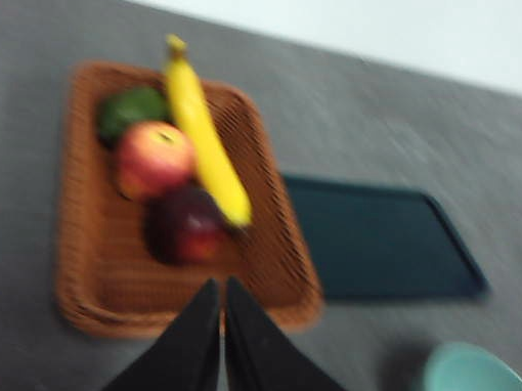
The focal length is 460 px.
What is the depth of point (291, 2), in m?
0.777
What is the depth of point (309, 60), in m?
0.793
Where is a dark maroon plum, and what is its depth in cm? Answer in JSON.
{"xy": [187, 225], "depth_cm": 35.7}
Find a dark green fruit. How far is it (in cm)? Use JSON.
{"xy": [128, 112], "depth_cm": 43.4}
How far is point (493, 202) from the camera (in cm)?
68.5
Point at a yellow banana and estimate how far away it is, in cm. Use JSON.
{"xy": [204, 136], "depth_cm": 45.3}
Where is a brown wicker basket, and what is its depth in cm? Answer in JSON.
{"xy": [87, 272], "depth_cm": 32.9}
